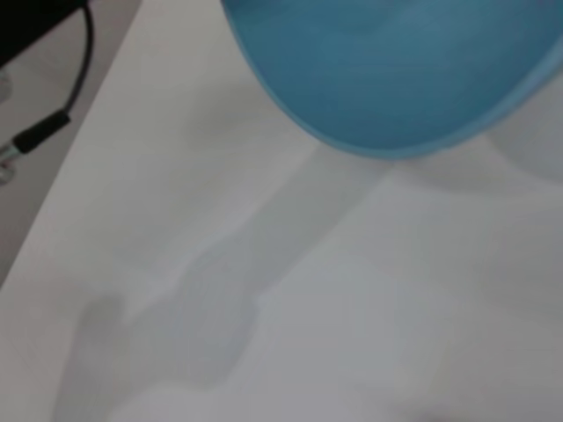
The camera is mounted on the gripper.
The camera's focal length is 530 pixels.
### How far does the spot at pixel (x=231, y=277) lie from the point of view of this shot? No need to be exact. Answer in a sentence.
The z-distance from the camera to the spot at pixel (x=231, y=277) is 418 millimeters.

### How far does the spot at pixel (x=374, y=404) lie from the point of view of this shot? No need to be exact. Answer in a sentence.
The z-distance from the camera to the spot at pixel (x=374, y=404) is 320 millimeters.

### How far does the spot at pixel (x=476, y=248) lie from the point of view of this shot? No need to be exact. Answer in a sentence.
The z-distance from the camera to the spot at pixel (x=476, y=248) is 302 millimeters.

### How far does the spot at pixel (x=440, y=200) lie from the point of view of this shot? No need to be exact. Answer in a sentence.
The z-distance from the camera to the spot at pixel (x=440, y=200) is 323 millimeters.

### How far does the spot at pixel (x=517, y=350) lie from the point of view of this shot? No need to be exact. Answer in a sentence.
The z-distance from the camera to the spot at pixel (x=517, y=350) is 278 millimeters.

